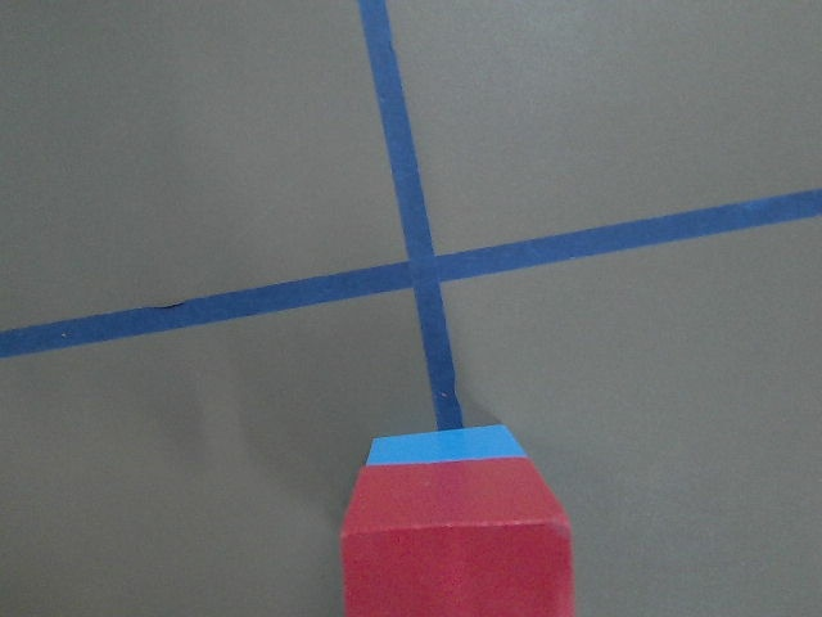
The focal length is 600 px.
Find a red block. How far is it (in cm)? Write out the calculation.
Pixel: (464, 539)
Edges: (342, 537), (570, 537)
Apparent size = 570 - 342 = 228 px
Real size ≈ 5.0 cm
Depth = focal length × real size / apparent size = 600 × 5.0 / 228 = 13.2 cm
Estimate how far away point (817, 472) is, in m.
0.23
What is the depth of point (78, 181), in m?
0.22
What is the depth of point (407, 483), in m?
0.16
